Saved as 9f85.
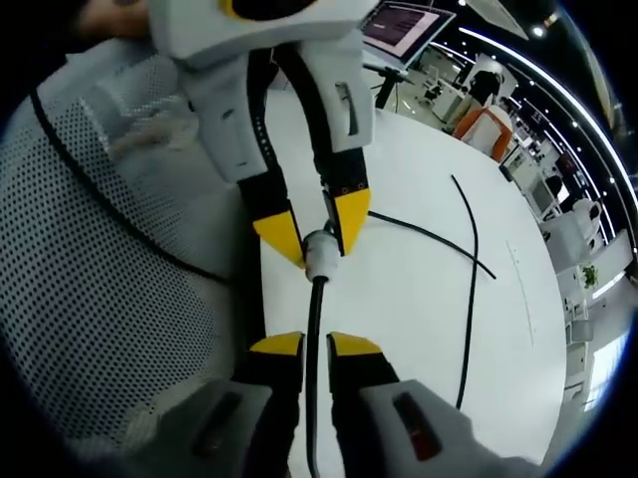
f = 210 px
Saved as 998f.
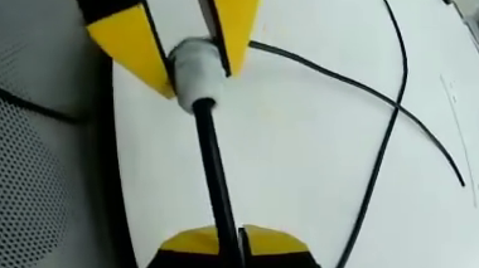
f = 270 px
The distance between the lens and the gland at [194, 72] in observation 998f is 10 cm.
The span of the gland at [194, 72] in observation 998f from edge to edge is 2 cm.
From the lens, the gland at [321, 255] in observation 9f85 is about 12 cm away.
